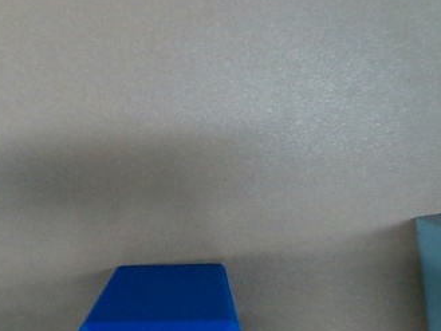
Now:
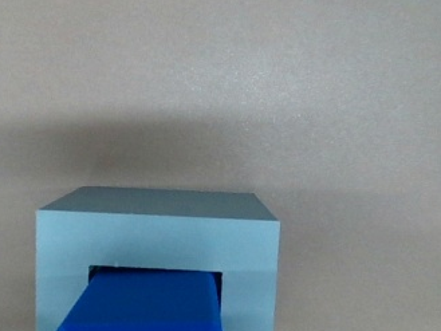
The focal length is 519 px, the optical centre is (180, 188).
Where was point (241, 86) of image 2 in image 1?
out of view
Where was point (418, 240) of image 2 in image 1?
out of view
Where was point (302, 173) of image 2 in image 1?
out of view
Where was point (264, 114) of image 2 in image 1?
out of view
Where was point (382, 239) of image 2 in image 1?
out of view
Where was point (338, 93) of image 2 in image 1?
out of view
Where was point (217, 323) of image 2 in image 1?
moved
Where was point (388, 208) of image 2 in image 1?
out of view
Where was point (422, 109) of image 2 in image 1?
out of view
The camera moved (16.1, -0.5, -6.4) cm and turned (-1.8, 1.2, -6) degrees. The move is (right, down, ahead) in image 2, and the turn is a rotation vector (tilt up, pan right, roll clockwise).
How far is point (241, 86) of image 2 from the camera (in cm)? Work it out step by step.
In image 1: out of view, so can't triangulate
Depth ≈ 26.5 cm
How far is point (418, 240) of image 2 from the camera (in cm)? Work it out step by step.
In image 1: out of view, so can't triangulate
Depth ≈ 27.1 cm
